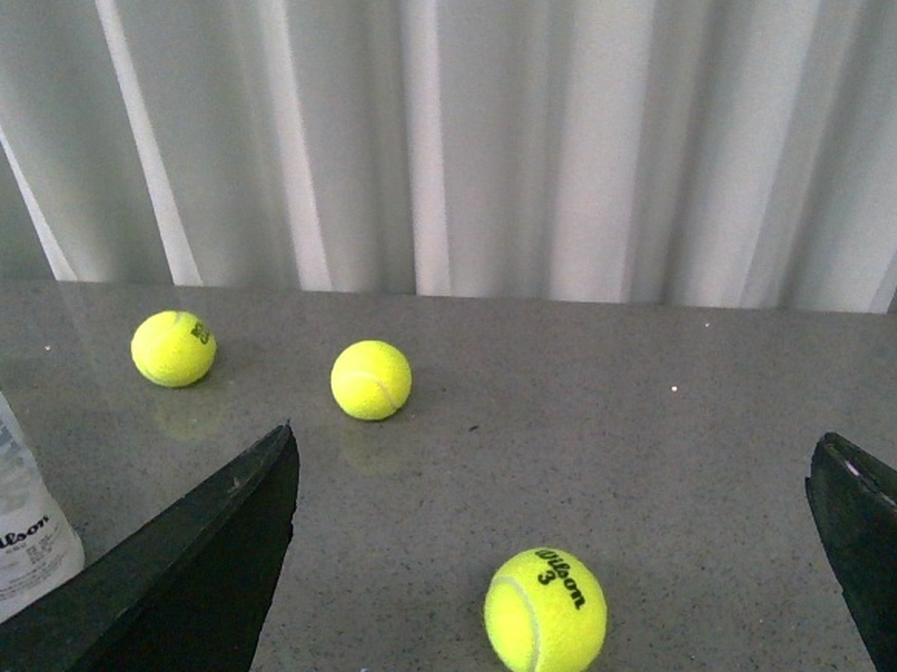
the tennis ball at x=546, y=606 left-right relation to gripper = Right.
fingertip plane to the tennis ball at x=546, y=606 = 12.0 centimetres.
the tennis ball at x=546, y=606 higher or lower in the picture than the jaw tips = Lower.
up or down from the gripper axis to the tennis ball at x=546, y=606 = Down.
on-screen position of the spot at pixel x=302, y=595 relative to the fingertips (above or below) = Below.
